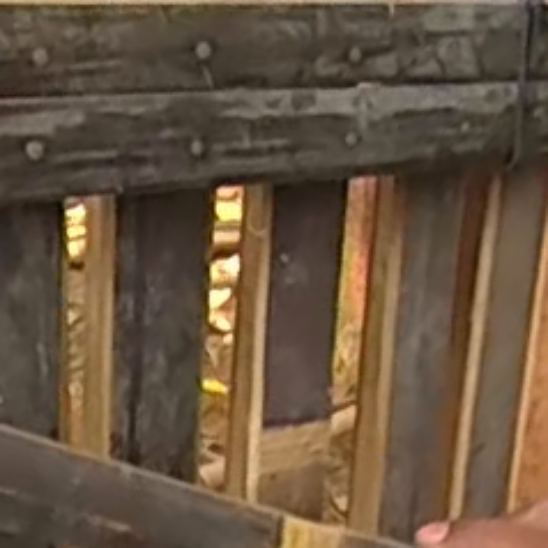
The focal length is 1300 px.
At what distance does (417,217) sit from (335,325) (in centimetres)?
4.4

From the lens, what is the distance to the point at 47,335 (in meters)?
0.34

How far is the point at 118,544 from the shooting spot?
1.147 feet

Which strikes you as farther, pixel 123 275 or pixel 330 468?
pixel 330 468

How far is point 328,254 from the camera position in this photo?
1.318ft

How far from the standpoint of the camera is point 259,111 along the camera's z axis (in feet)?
1.17

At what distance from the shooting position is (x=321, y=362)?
1.338 ft

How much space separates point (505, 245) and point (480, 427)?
0.223ft

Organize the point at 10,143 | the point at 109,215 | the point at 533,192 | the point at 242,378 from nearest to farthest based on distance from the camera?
the point at 10,143 < the point at 109,215 < the point at 242,378 < the point at 533,192

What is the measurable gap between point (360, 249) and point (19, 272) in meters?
0.12

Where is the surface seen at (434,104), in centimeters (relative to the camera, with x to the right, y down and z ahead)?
(4.9, -5.2, 40.1)

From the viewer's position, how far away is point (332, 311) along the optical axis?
0.41 m

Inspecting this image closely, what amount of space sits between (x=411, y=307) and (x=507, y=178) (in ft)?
0.18

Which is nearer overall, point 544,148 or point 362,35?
point 362,35

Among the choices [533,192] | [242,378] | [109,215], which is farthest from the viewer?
[533,192]

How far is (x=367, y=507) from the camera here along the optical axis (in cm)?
43.2

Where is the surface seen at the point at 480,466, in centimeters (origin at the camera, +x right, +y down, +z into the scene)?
(7.5, 7.0, 47.3)

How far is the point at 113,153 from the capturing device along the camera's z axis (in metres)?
0.33

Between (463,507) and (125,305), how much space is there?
17.3 cm

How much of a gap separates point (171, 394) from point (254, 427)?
0.04 meters

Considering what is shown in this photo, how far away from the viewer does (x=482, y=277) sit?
45.1 centimetres

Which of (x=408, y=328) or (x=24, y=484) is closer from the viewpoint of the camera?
(x=24, y=484)

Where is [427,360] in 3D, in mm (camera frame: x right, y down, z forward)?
(52, 29, 440)
